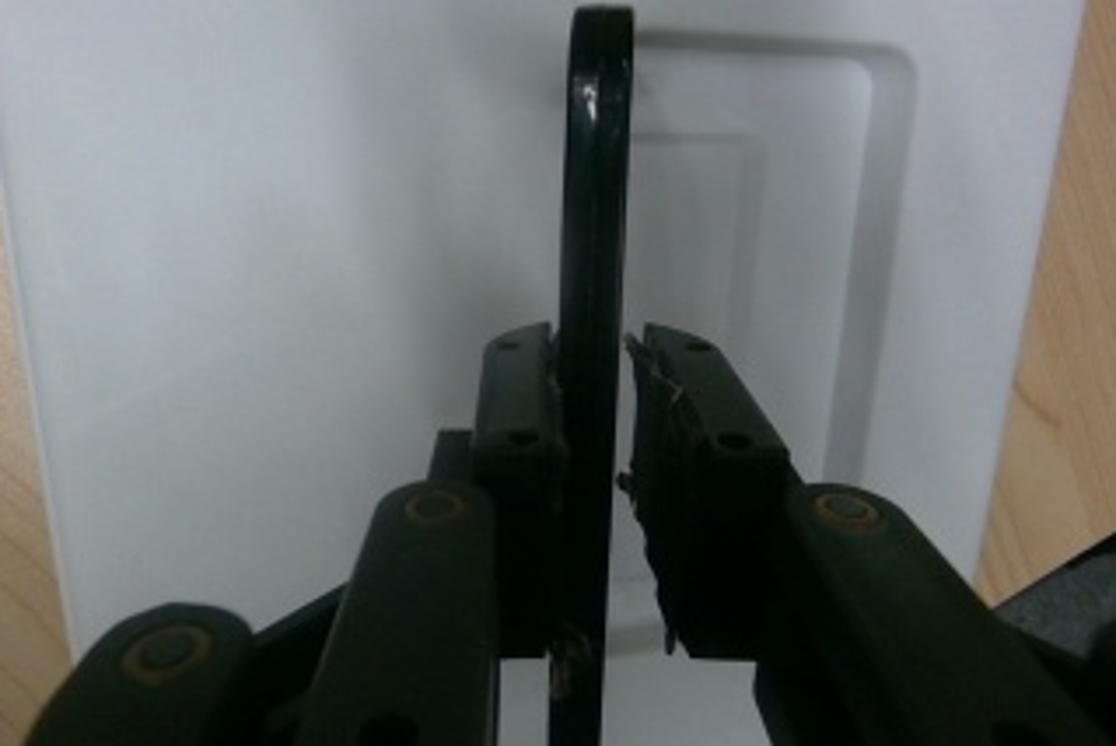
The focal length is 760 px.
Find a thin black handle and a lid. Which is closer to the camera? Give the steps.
Thin black handle: at (592, 201), depth: about 8.4 cm
Lid: at (285, 253), depth: about 14.0 cm
Depths: 8.4 < 14.0
Answer: thin black handle
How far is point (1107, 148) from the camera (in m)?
0.174
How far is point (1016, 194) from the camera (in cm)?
17.1
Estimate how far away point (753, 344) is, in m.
0.167
